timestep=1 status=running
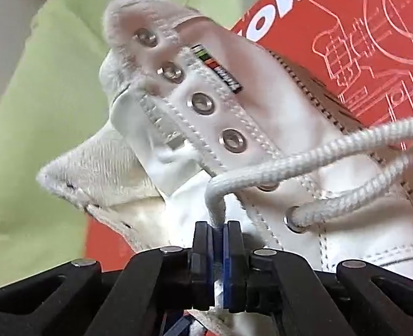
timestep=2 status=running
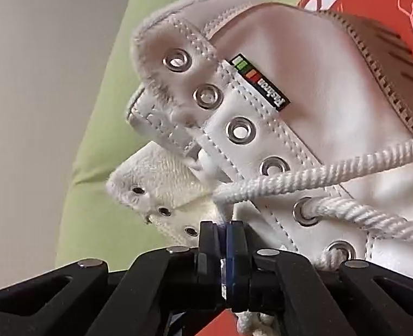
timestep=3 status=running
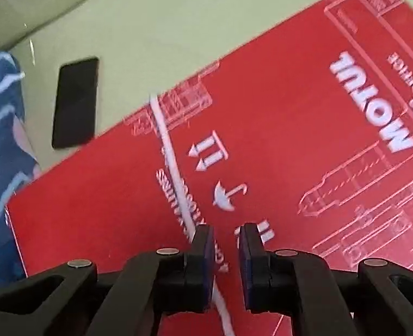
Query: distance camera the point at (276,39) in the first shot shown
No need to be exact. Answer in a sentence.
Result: The point at (276,39) in the first shot shown sits 312 millimetres from the camera.
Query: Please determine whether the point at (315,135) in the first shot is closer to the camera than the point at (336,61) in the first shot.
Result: Yep
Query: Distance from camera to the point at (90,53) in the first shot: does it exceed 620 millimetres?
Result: Yep
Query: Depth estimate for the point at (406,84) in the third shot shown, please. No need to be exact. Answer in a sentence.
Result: The camera is separated from the point at (406,84) in the third shot shown by 273 millimetres.
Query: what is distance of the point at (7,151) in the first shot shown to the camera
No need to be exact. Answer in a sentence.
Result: The image puts the point at (7,151) in the first shot shown at a depth of 1094 millimetres.
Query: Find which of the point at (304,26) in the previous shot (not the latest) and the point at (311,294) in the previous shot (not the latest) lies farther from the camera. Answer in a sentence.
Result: Depth comparison of the point at (304,26) in the previous shot (not the latest) and the point at (311,294) in the previous shot (not the latest): the farther is the point at (304,26) in the previous shot (not the latest).
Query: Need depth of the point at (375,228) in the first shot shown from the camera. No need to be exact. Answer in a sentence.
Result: Relative to the camera, the point at (375,228) in the first shot shown sits at a depth of 124 millimetres.
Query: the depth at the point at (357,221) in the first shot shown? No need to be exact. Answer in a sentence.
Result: The camera sees the point at (357,221) in the first shot shown at a depth of 123 millimetres.
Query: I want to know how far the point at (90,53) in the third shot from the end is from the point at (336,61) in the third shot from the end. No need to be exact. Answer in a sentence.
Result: The distance from the point at (90,53) in the third shot from the end to the point at (336,61) in the third shot from the end is 1359 millimetres.
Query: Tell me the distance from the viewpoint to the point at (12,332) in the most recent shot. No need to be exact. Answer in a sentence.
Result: The point at (12,332) in the most recent shot sits 57 millimetres from the camera.
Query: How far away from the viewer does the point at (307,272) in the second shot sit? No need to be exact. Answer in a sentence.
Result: From the lens, the point at (307,272) in the second shot is about 86 millimetres away.
